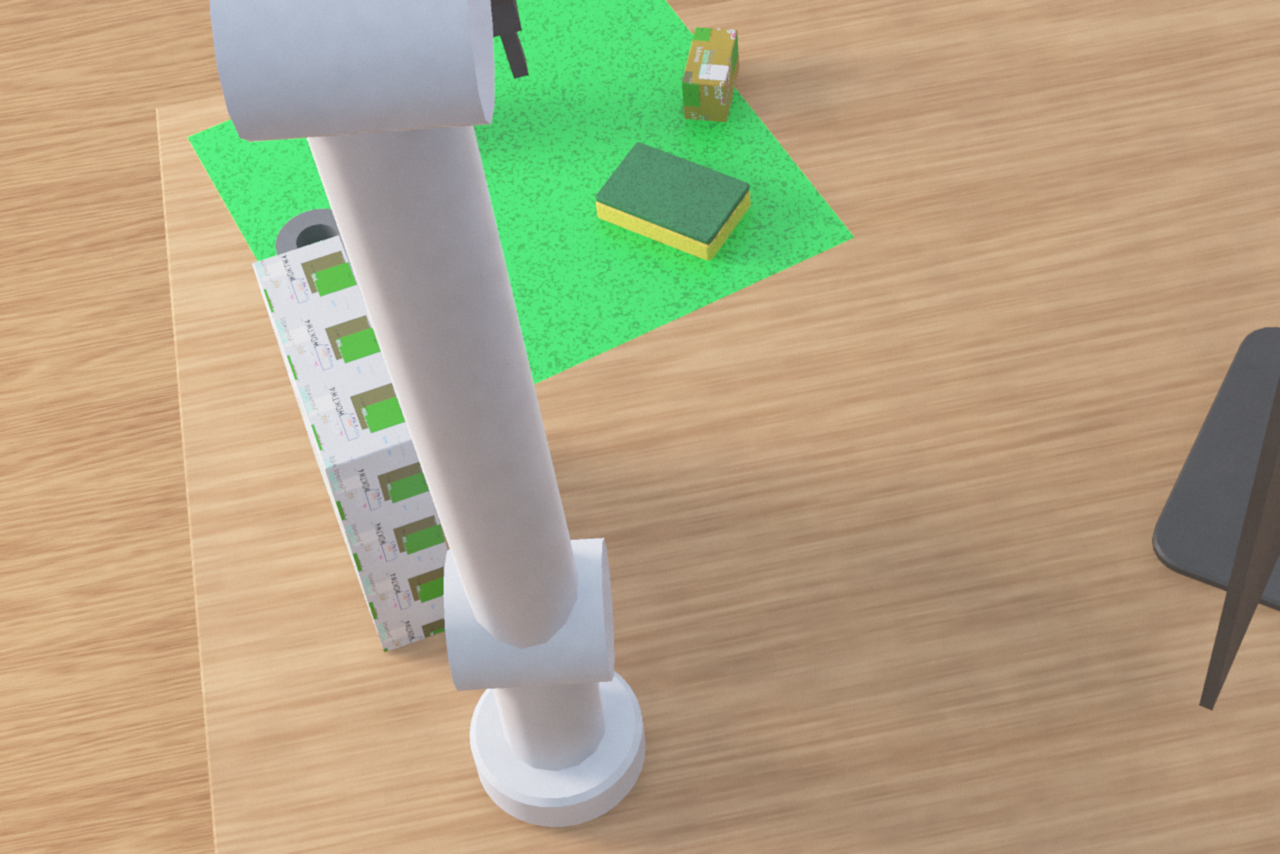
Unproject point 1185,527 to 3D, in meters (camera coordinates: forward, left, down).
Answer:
(1.506, -0.360, 0.066)

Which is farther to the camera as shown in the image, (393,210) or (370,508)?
(370,508)

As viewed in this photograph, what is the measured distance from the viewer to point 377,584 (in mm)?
1445

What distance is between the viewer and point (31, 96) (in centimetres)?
300.6

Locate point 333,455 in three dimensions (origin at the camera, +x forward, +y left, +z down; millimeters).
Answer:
(1344, 181, 17)

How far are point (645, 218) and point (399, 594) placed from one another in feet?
1.244

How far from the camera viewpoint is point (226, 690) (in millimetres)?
1500

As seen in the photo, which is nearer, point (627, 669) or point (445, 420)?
point (445, 420)

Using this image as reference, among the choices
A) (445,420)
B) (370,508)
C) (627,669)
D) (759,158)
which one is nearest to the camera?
(445,420)

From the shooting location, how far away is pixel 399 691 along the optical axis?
4.887 ft

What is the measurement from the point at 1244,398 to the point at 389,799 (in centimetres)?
63.9

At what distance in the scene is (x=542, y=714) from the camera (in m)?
1.349

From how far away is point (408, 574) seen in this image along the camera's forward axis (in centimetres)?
144.9

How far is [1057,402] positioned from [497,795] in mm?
483

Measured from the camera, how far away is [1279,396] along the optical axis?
3.511 feet

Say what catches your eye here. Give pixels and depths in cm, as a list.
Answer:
- box (710, 74): 174.5 cm

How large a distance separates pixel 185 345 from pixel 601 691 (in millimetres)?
453

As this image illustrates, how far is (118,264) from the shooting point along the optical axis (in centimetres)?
281.8
